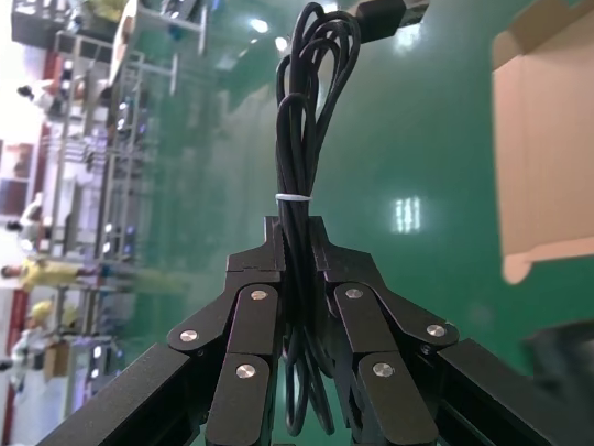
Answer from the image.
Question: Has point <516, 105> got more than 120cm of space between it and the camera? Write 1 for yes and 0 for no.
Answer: 0

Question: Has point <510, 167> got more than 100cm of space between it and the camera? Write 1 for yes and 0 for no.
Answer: 0

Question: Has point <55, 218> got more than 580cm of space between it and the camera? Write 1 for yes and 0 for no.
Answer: 0

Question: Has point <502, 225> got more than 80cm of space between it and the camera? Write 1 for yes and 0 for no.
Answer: 0

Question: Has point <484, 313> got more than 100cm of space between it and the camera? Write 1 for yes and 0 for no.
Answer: 0

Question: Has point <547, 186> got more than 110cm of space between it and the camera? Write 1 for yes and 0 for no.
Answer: 0

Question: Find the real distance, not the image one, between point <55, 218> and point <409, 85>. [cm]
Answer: 360.9cm

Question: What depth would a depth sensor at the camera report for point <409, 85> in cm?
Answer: 71.0cm

